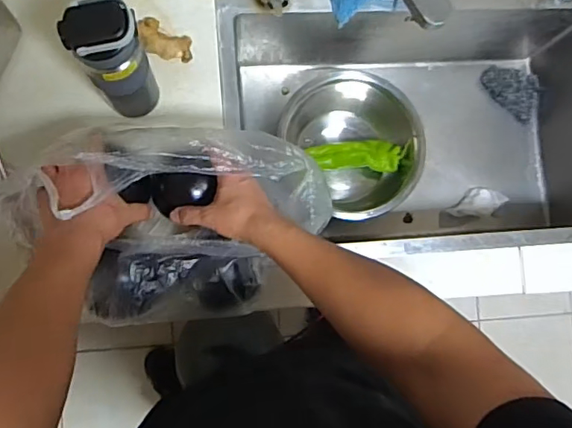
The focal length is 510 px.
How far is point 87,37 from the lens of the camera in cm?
53.1

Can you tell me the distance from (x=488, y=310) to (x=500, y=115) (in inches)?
33.14

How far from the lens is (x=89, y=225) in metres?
0.53

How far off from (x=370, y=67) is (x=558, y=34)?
0.35 meters

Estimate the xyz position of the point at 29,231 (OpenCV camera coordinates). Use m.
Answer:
(-0.300, 0.020, 0.593)

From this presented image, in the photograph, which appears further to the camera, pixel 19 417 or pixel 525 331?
pixel 525 331

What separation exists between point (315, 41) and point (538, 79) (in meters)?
0.46

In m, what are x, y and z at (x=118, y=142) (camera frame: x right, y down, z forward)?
(-0.199, -0.085, 0.607)

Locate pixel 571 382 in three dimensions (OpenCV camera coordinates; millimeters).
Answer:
(962, 568, 1702)

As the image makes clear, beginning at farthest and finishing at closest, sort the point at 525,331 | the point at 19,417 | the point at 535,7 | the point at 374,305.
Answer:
the point at 525,331, the point at 535,7, the point at 374,305, the point at 19,417

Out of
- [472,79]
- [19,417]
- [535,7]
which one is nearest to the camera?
[19,417]

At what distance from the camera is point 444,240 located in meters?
0.78

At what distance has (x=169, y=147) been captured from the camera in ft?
1.94

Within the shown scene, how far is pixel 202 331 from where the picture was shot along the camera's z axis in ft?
3.67

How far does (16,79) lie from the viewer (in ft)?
2.38

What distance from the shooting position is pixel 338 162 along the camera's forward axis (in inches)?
36.93

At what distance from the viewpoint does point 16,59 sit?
0.72m

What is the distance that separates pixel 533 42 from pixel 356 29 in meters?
0.42

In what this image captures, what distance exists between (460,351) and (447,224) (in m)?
0.63

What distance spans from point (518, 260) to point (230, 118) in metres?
0.50

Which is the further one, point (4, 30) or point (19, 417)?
point (4, 30)

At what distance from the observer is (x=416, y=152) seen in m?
0.91
